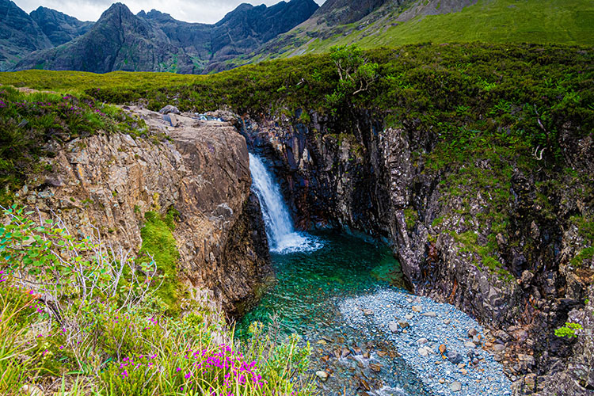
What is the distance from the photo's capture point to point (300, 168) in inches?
1116

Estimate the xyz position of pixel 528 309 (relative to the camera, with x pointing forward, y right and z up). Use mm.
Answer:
(13289, 12288, -5903)

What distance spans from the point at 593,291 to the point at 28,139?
22.9m

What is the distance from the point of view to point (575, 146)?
1538 centimetres

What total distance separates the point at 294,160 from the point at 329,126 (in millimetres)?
5476

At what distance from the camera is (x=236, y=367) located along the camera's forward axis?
3746 millimetres

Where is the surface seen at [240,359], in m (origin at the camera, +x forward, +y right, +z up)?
(4.13, -0.93, -2.67)

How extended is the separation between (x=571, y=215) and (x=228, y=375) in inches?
772

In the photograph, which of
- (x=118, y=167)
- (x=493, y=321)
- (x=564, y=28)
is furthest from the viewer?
(x=564, y=28)

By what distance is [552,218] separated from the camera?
14.7 m

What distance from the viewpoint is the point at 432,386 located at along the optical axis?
11.2 metres

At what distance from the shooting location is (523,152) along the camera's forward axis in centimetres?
1716

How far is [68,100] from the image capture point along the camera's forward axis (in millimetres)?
10773

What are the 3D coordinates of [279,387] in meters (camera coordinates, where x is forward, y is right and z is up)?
(3.73, -0.27, -2.82)

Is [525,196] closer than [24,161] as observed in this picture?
No

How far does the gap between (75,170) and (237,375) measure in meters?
10.2

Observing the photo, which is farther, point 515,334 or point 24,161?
point 515,334

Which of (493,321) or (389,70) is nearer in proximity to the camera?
(493,321)

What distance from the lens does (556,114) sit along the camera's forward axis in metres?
16.8

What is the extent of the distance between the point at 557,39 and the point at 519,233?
192 feet

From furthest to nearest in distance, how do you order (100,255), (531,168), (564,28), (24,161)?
1. (564,28)
2. (531,168)
3. (24,161)
4. (100,255)

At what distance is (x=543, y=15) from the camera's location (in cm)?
5956

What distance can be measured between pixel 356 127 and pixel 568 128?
15.9 m
